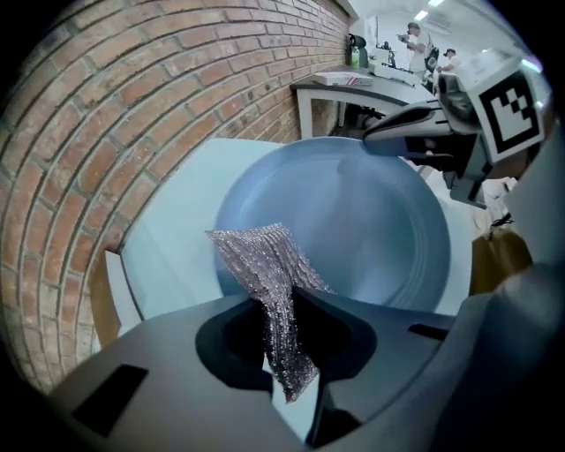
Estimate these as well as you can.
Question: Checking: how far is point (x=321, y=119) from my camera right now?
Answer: 959 millimeters

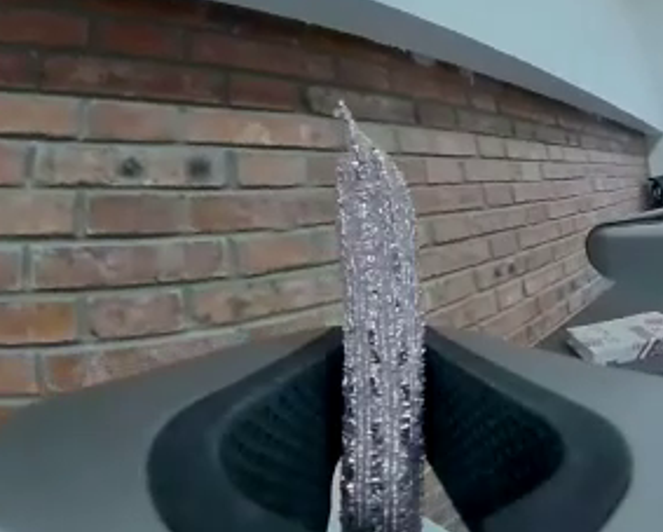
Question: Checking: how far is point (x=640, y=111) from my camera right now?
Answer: 1220 millimeters

